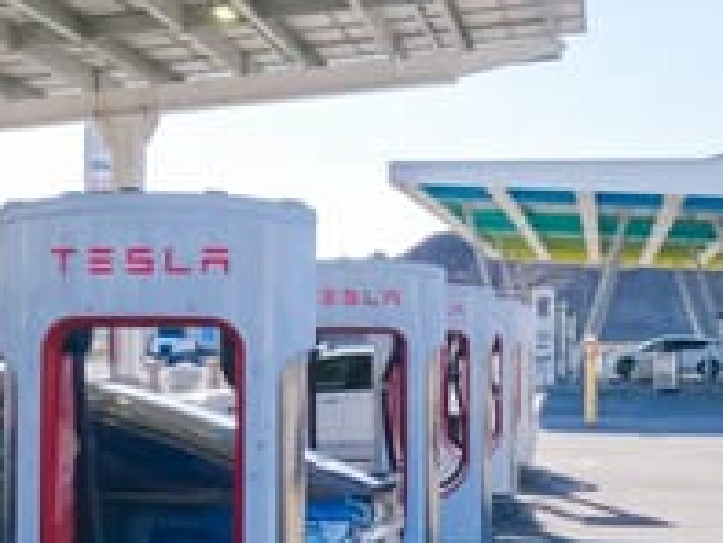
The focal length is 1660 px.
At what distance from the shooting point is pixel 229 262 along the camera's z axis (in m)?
3.98

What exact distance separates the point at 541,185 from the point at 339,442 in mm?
15740

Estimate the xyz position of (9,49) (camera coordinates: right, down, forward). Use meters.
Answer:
(-4.62, -2.91, 21.66)

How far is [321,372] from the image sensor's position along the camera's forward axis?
14948 mm

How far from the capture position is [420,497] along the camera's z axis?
24.2 ft

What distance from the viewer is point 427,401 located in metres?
7.63

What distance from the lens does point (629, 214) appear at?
3330 centimetres

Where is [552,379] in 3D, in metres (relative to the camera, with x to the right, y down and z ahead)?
(4.10, 2.34, 35.75)

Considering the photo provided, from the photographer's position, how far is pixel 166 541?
4.99 m

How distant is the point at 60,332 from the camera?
404 cm

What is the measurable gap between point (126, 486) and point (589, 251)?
38221 mm

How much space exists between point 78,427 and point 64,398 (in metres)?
0.19

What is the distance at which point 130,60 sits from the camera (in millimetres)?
23406

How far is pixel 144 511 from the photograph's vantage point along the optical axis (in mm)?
5026

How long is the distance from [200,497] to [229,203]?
141 cm

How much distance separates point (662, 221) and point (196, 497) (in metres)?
30.2

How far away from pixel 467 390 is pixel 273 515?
606 cm

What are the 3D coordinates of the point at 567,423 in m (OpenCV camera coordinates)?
(3.33, 2.48, 26.95)
